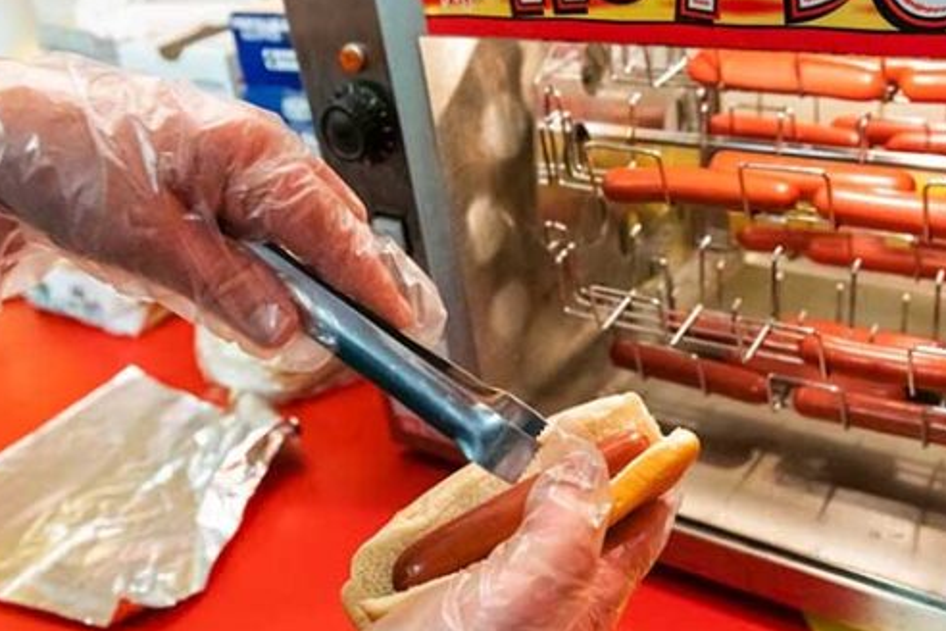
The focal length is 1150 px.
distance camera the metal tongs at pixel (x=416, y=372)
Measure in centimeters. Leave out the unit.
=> 39.8
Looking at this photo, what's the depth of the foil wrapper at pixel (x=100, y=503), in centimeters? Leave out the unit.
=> 65.2
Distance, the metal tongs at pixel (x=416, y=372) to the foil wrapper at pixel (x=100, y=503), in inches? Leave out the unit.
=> 13.6
